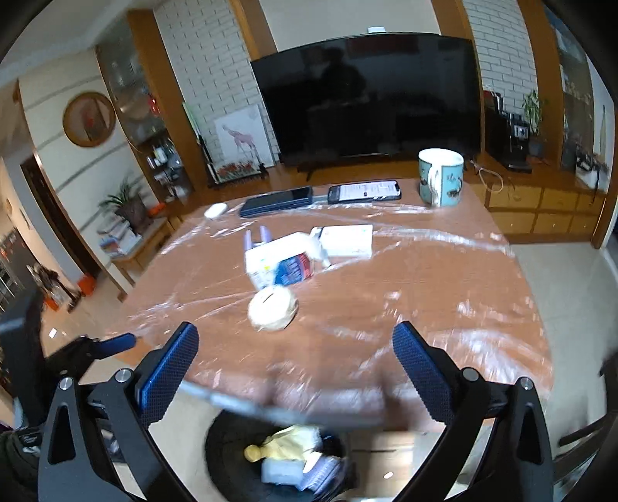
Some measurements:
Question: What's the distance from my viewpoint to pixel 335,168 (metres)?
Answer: Estimated at 1.348 m.

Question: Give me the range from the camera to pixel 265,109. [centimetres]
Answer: Pixel 265,109 sits about 146.8 cm away.

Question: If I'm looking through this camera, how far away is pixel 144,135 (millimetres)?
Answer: It's about 1508 mm away.

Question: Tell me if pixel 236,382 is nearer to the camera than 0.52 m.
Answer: Yes.

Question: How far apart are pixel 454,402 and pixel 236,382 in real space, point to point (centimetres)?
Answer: Straight line: 22.8 cm.

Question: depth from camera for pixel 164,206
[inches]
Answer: Pixel 164,206 sits about 73.4 in away.

